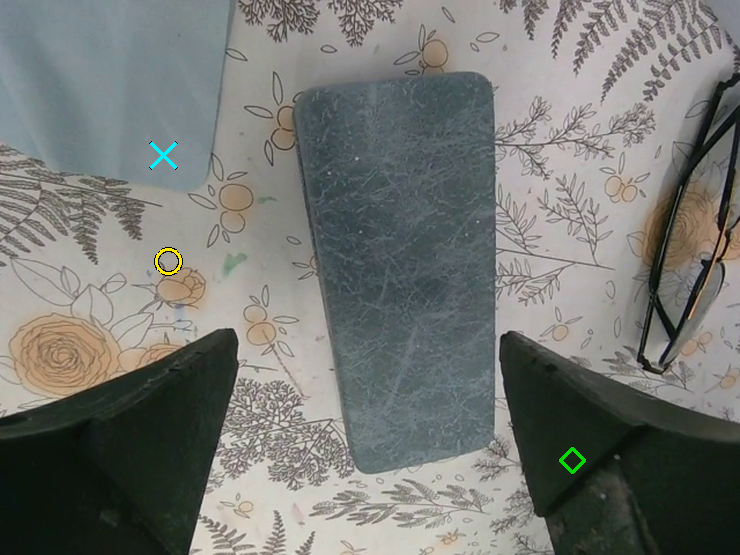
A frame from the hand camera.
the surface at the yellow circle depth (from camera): 180 mm.
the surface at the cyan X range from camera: 165 mm.
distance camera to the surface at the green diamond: 95 mm.
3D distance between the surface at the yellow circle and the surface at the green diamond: 158 mm.
